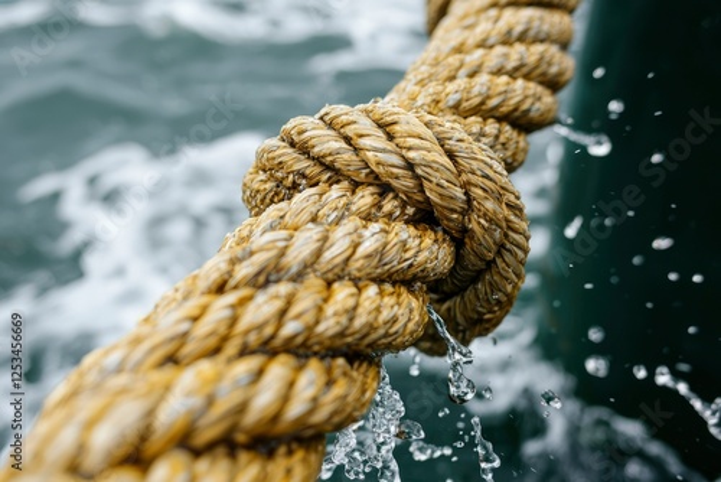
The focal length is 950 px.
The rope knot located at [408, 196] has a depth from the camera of 40.7cm.
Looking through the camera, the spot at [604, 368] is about 58.2cm away.
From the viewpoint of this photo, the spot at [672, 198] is 51.2cm away.
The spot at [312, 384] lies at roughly 33.8cm from the camera.
